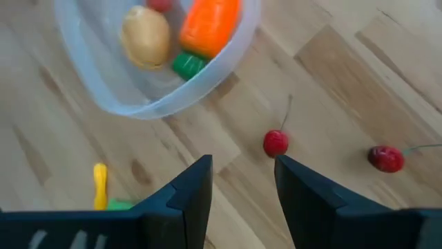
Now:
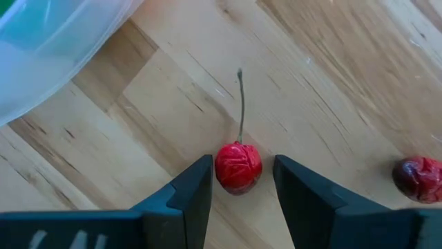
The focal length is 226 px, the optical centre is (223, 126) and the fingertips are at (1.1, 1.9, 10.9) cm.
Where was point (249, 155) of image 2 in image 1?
[283, 137]
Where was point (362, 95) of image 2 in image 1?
[352, 109]
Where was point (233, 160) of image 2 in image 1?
[274, 137]
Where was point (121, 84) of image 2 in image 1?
[218, 98]
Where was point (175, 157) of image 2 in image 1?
[242, 137]
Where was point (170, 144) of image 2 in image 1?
[240, 130]
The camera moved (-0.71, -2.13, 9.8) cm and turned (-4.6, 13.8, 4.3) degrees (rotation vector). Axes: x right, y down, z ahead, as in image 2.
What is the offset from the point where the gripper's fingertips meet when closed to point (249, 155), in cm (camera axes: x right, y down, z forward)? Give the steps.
In image 1: (283, 137)
Lens distortion: small
Without the rotation = (283, 137) rotated by (4.6, -13.8, -4.3) degrees = (227, 116)
Disparity in y = 116 - 155 = -39 px
Pixels from centre = 116 - 126 = -10 px
Depth = (focal length * move down - pixels from centre * move ahead) / disparity = (226 * (-2.13) - (-10) * 9.8) / (-39) = (-481.38 - (-98)) / (-39) = -383.38 / (-39) = 9.8 cm
Right of the camera = (x - centre x) * depth / focal length = (249 - 223) * 9.8 / 226 = 1.1 cm
Down from the camera = (y - centre y) * depth / focal length = (155 - 126) * 9.8 / 226 = 1.3 cm
From the fingertips = (right, down, depth) - fingertips = (1.1, 1.3, 9.8) - (1.1, 1.9, 10.9) = (0.0, -0.6, -1.1) cm
Would the fingertips close on that exact spot? yes
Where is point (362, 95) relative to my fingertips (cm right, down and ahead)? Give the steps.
In image 1: (352, 109)
Lens distortion: small
Without the rotation = (352, 109) rotated by (4.6, -13.8, -4.3) degrees = (286, 86)
Disparity in x = 286 - 362 = -76 px
Pixels from centre = 286 - 223 = 63 px
Depth = (focal length * move right - pixels from centre * move ahead) / disparity = (226 * (-0.71) - 63 * 9.8) / (-76) = (-160.46 - 617.4) / (-76) = -777.86 / (-76) = 10.2 cm
Right of the camera = (x - centre x) * depth / focal length = (362 - 223) * 10.2 / 226 = 6.3 cm
Down from the camera = (y - centre y) * depth / focal length = (95 - 126) * 10.2 / 226 = -1.4 cm
From the fingertips = (right, down, depth) - fingertips = (6.3, -1.4, 10.2) - (1.1, 1.9, 10.9) = (5.2, -3.3, -0.7) cm
Would the fingertips close on that exact spot? no
